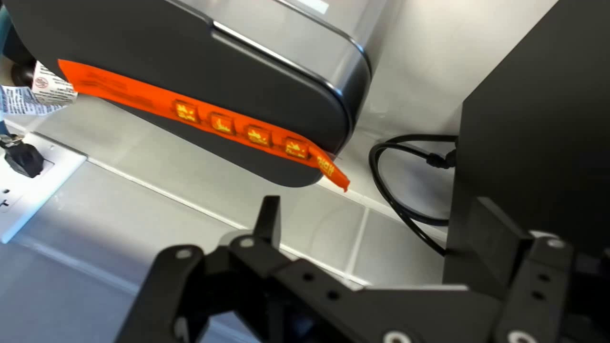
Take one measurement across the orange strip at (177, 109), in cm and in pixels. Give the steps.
Physical size ~ 20.8 cm
Edges: (59, 65), (339, 169)
Apparent size = sqrt((339 - 59)**2 + (169 - 65)**2) = 299 px
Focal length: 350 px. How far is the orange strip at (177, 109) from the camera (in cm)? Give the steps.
Distance = focal length * physical size / apparent size = 350 * 20.8 / 299 = 24.3 cm
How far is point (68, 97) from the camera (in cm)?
36.1
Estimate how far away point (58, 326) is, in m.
0.306
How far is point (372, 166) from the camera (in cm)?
47.8
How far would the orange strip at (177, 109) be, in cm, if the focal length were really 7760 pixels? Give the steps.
Distance = focal length * physical size / apparent size = 7760 * 20.8 / 299 = 539.8 cm
